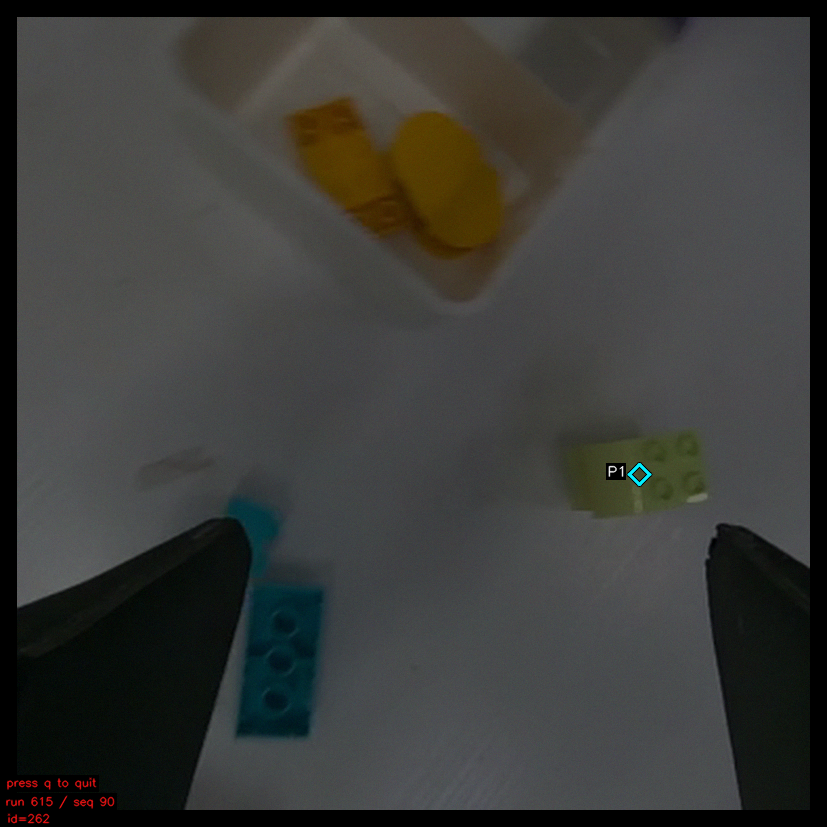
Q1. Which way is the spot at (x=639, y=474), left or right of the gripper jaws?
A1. Right.

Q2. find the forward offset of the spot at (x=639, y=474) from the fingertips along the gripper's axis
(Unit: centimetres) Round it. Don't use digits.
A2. Thirteen centimetres.

